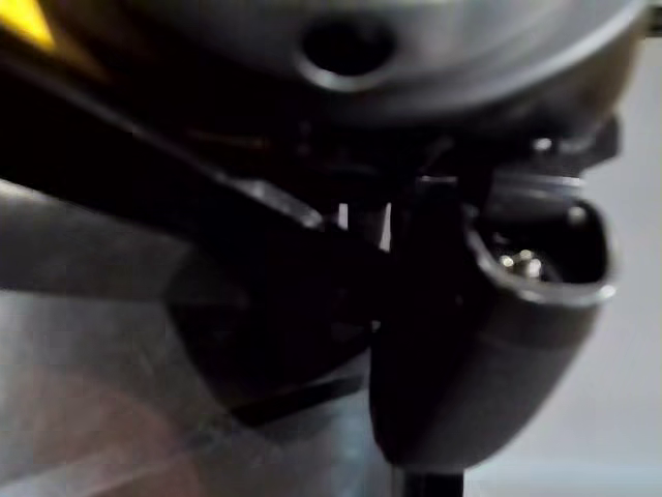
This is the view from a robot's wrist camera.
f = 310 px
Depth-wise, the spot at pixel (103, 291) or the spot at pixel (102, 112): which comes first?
Looks like the spot at pixel (102, 112).
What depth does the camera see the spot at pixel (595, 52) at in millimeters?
The depth is 42 mm.
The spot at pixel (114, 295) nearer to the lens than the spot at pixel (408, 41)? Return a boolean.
False
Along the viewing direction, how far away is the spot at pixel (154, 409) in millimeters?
82 mm from the camera.
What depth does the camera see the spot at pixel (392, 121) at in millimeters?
Roughly 48 mm from the viewpoint.
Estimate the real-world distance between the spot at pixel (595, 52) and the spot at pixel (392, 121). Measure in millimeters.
Close to 29 mm.
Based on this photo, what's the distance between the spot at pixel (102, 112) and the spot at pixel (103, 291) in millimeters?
That's roughly 43 mm.
